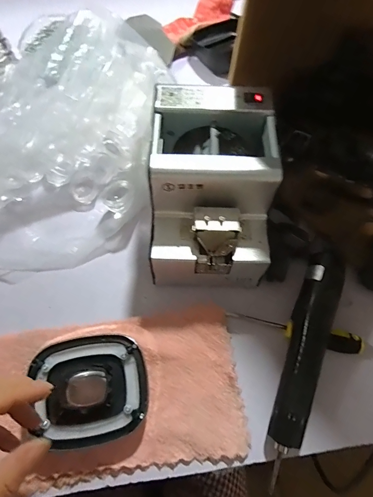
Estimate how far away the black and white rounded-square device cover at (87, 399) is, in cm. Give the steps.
Edge pixels: (27, 375), (146, 375)
Actual size ≈ 11.8 cm
Apparent size = 146 − 27 = 119 px
Focal length ≈ 340 px
Depth = focal length × actual size ÷ apparent size = 340 × 11.8 ÷ 119 = 33.7 cm
